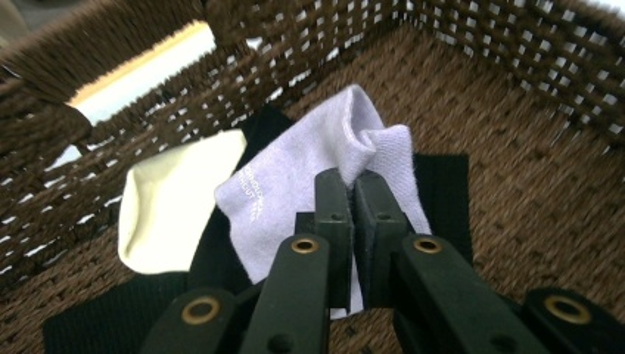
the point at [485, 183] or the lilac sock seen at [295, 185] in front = the lilac sock seen at [295, 185]
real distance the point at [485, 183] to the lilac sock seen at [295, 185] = 12.1 centimeters
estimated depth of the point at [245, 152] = 17.0 centimeters
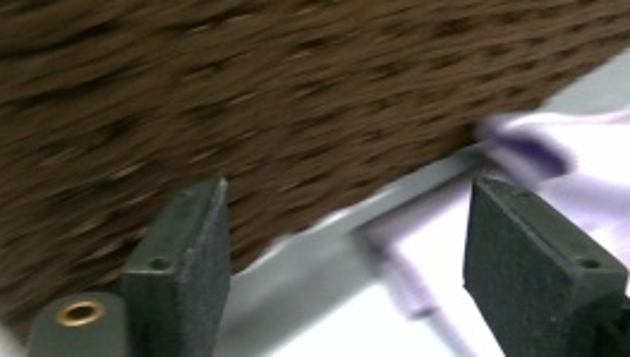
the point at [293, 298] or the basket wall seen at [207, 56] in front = the basket wall seen at [207, 56]
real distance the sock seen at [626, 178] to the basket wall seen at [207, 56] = 15.7 centimeters
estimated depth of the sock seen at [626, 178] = 18.6 centimeters
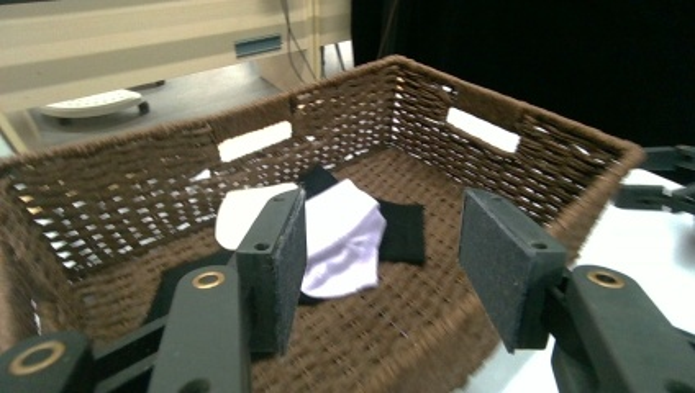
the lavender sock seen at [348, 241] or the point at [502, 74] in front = the lavender sock seen at [348, 241]
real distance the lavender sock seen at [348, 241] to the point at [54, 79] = 137.0 centimeters
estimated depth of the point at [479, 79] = 136.9 centimeters
